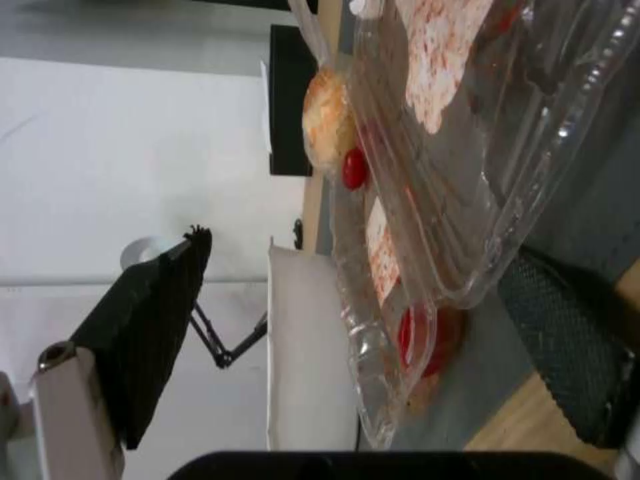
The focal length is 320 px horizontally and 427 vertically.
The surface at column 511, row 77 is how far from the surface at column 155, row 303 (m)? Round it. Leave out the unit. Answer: 0.14
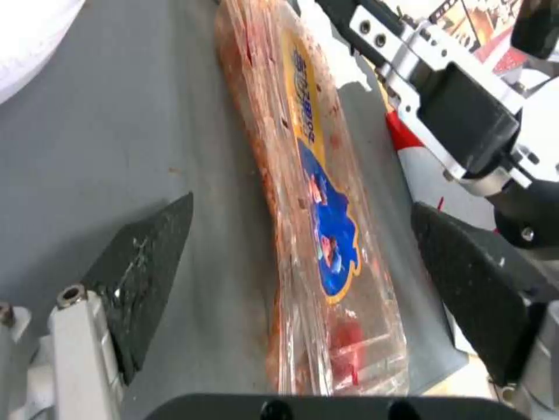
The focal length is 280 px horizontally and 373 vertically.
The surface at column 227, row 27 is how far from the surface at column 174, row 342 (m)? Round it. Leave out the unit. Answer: 0.14
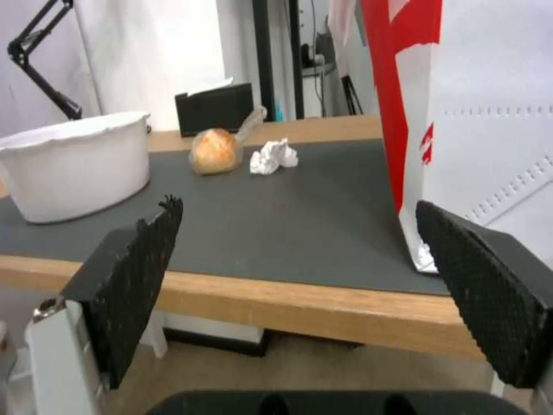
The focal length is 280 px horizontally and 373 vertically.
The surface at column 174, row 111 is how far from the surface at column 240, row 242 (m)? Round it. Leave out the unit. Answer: 0.78
